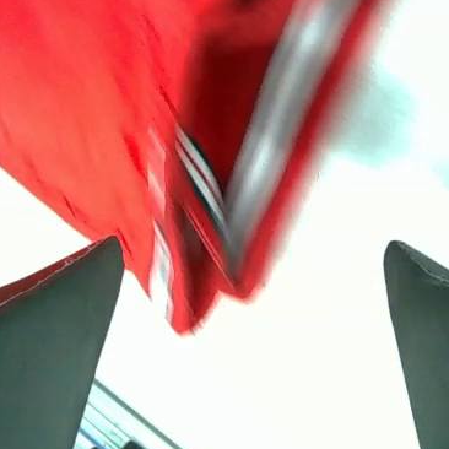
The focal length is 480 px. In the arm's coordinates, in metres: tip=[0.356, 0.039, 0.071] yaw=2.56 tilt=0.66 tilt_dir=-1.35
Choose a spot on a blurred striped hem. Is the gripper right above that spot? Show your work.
Blurred striped hem: at (249, 179)
Going straight down, the gripper lands at: (330, 183)
Offset right in the picture ≈ -0.025 m
Offset up in the picture ≈ 0.004 m
Picture right, in the arm's axes = (cos(yaw), sin(yaw)) = (cos(2.56), sin(2.56)) = (-0.836, 0.549)
Picture up, in the arm's axes = (-sin(yaw), cos(yaw)) = (-0.549, -0.836)
Move = offset right × picture right + offset up × picture up = -0.025 × (-0.836, 0.549) + 0.004 × (-0.549, -0.836) = (0.019, -0.017) m
Goal = tip + move = (0.356, 0.039) + (0.019, -0.017) = (0.375, 0.022) m
Length of the move = √(0.019² + (-0.017)²) = 0.025 m
Lined up (within 0.02 m)? 0.025 ≥ 0.02, so no
